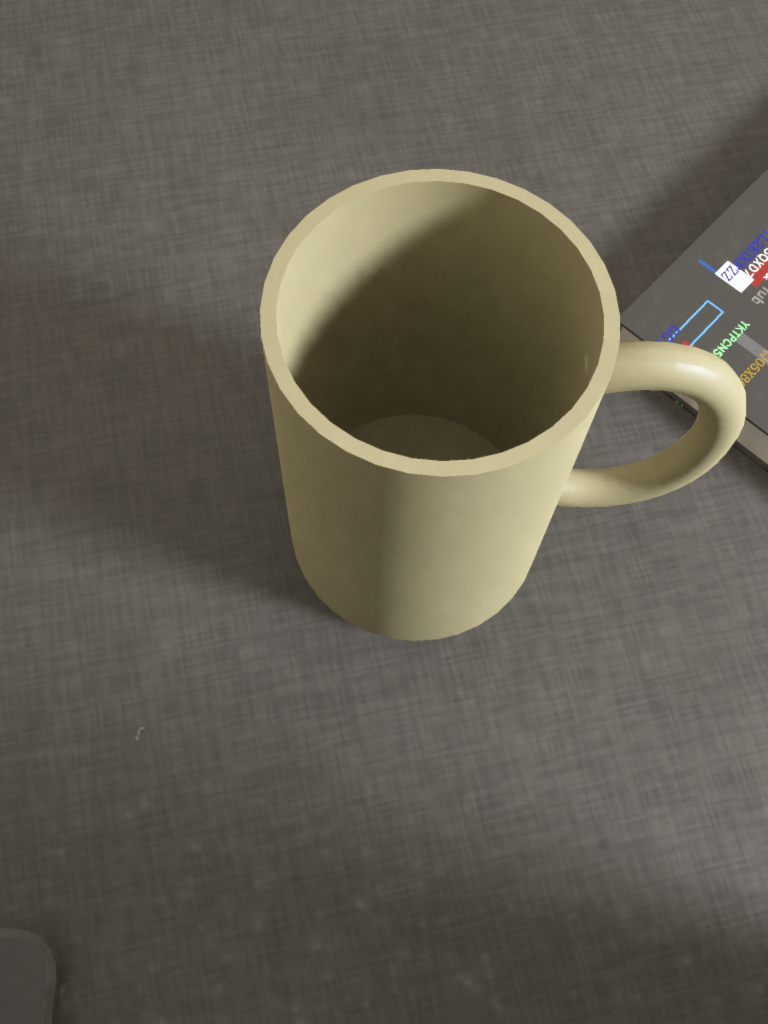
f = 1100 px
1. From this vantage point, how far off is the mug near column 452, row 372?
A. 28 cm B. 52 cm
A
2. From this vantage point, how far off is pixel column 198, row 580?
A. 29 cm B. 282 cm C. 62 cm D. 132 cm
A
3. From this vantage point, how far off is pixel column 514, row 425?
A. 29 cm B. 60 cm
A
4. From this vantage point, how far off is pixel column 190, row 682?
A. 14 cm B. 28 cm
B
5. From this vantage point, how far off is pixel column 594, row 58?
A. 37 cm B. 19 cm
A
